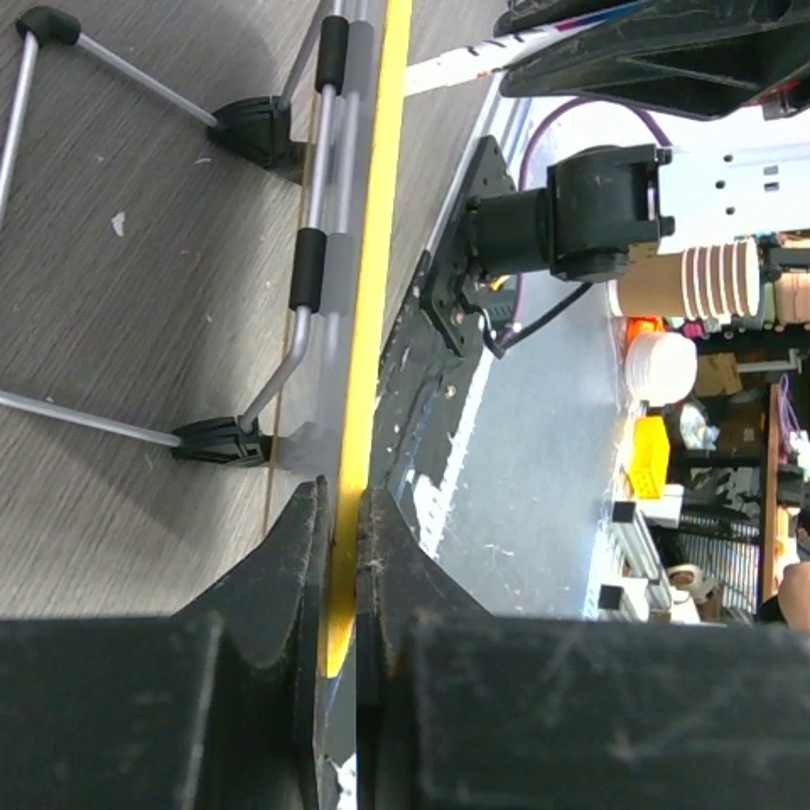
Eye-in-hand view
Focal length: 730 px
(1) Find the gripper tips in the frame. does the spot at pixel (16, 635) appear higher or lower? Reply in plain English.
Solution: In the frame, the spot at pixel (16, 635) appears lower than the gripper tips.
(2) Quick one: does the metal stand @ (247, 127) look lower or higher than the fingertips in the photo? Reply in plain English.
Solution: In the photo, the metal stand @ (247, 127) appears higher than the fingertips.
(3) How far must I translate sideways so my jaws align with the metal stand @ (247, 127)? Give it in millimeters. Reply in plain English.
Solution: The lateral shift required before the jaws line up with the metal stand @ (247, 127) is 47mm left.
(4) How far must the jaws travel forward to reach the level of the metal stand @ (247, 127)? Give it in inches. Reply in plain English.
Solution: Looking down the gripper's axis, the fingertips are behind the metal stand @ (247, 127) by 9.9in.
